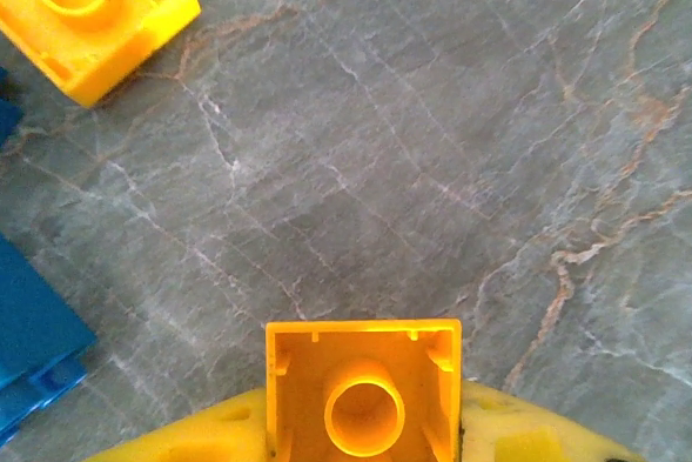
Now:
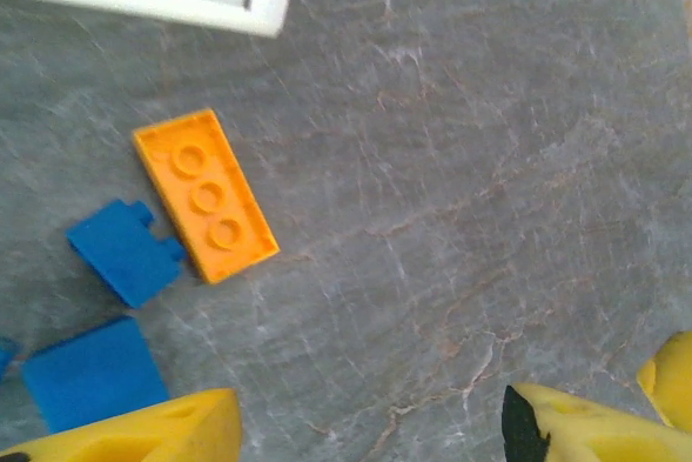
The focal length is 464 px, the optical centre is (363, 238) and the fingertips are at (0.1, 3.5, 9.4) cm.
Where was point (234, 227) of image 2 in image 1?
out of view
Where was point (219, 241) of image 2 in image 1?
[63, 5]
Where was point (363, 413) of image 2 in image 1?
[496, 277]
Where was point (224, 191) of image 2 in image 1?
out of view
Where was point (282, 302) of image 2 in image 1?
[262, 107]
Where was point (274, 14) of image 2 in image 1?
out of view
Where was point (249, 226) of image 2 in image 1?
out of view
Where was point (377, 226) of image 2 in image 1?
out of view
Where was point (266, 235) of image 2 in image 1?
out of view
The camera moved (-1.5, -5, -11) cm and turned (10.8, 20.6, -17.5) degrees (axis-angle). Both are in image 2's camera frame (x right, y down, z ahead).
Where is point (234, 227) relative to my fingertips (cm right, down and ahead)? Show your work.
In image 1: out of view, so can't triangulate
Depth by eye ~ 18.8 cm
Right of the camera = (x - centre x) * depth / focal length = (234 - 363) * 18.8 / 464 = -5.2 cm
Down from the camera = (y - centre y) * depth / focal length = (227 - 238) * 18.8 / 464 = -0.4 cm
Offset = (right, down, depth) - fingertips = (-5.2, -0.4, 18.8) - (0.1, 3.5, 9.4) = (-5.3, -3.9, 9.4) cm
Is that point where the fingertips would close? no
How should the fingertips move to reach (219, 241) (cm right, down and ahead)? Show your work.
In image 1: (63, 5)
Lens distortion: small
Corrected for the turn = (63, 5) rotated by (-10.8, -20.6, 17.5) degrees = (-93, -71)
Parallax in x = -93 - 219 = -312 px
Pixels from centre = -93 - 363 = -456 px
Depth = (focal length * move right - pixels from centre * move ahead) / parallax = (464 * (-1.5) - (-456) * (-11)) / (-312) = (-696 - 5016) / (-312) = -5712 / (-312) = 18.3 cm
Right of the camera = (x - centre x) * depth / focal length = (219 - 363) * 18.3 / 464 = -5.7 cm
Down from the camera = (y - centre y) * depth / focal length = (241 - 238) * 18.3 / 464 = 0.1 cm
Offset = (right, down, depth) - fingertips = (-5.7, 0.1, 18.3) - (0.1, 3.5, 9.4) = (-5.8, -3.4, 8.9) cm
Is that point where the fingertips would close? no
